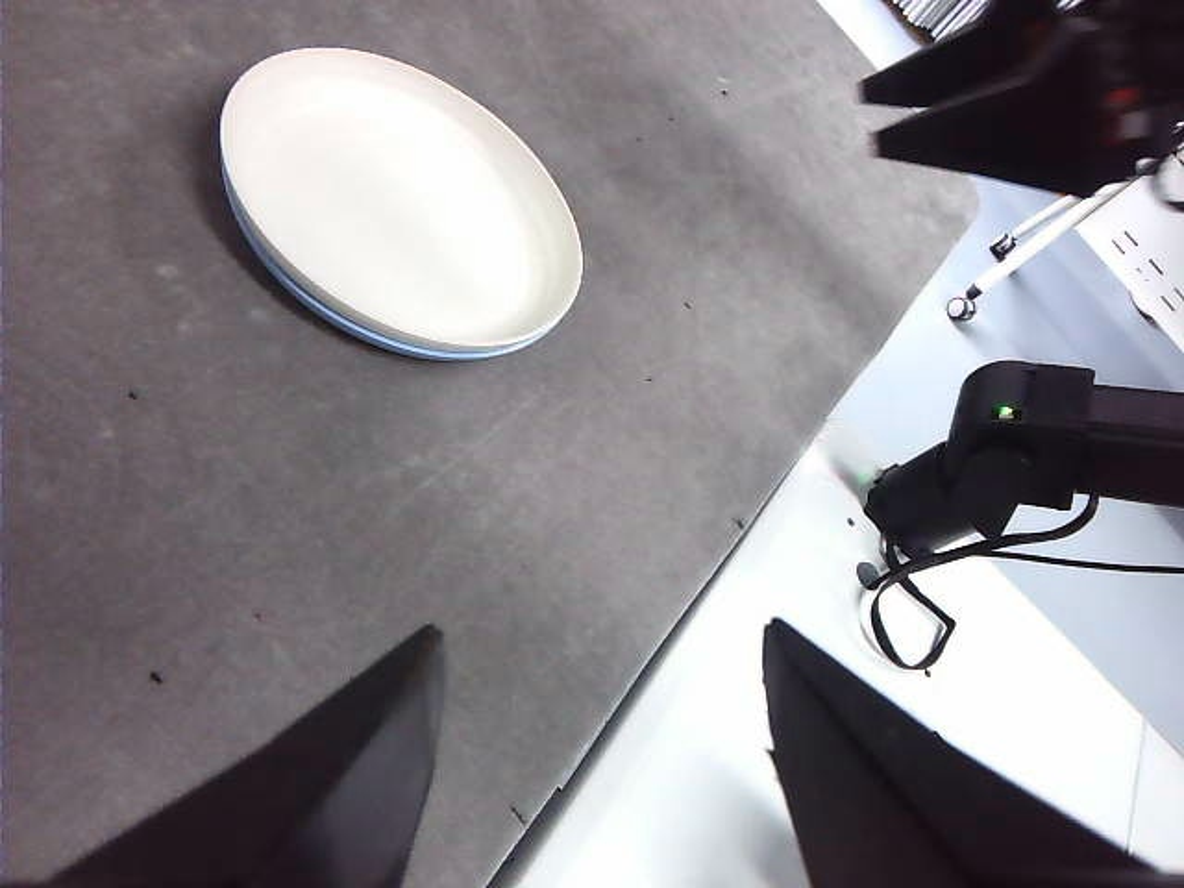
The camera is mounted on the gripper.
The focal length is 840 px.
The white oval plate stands 2 cm high.
